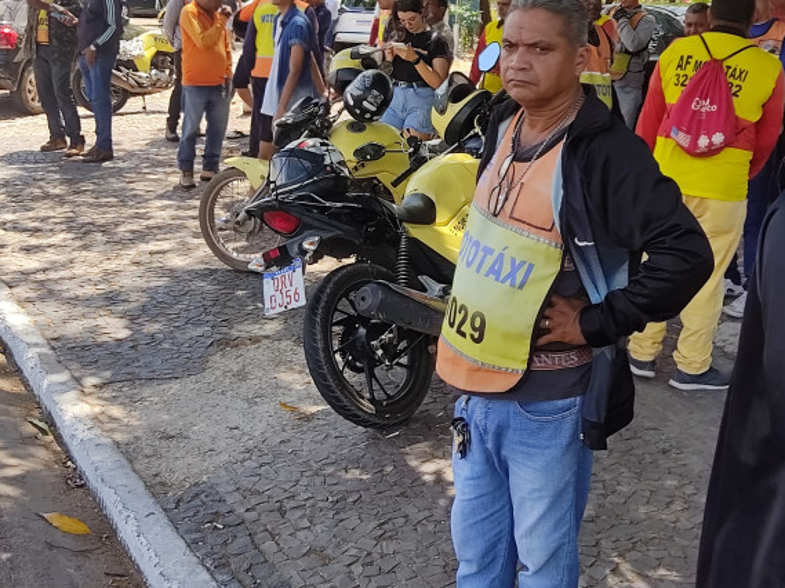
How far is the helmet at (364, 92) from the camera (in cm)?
535.5
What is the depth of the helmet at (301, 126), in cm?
560.5
